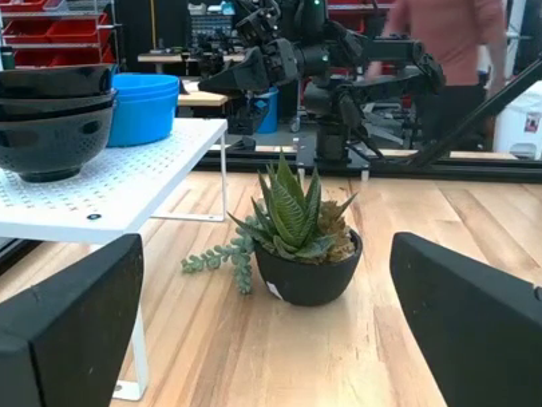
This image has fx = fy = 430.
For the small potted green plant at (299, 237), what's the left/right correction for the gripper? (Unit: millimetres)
46 mm to the right
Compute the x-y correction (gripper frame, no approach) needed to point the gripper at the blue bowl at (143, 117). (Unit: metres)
0.102 m to the left, then 0.034 m down
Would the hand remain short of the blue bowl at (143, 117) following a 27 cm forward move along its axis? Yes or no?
Yes
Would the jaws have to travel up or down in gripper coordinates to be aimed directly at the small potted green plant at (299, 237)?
Down
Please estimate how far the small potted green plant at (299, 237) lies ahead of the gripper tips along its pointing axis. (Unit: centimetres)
23.8 cm
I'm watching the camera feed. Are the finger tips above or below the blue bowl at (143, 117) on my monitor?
Below
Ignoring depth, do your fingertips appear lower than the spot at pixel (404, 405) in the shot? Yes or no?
No
